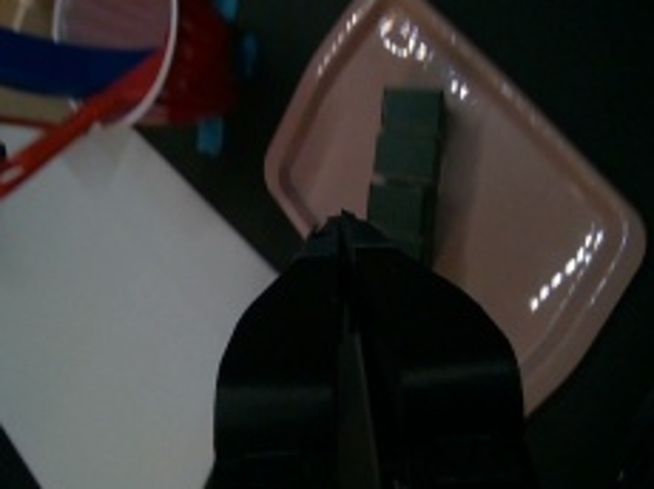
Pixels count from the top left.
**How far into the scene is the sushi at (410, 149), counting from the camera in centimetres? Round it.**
approx. 26 centimetres

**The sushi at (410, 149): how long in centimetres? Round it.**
approx. 4 centimetres

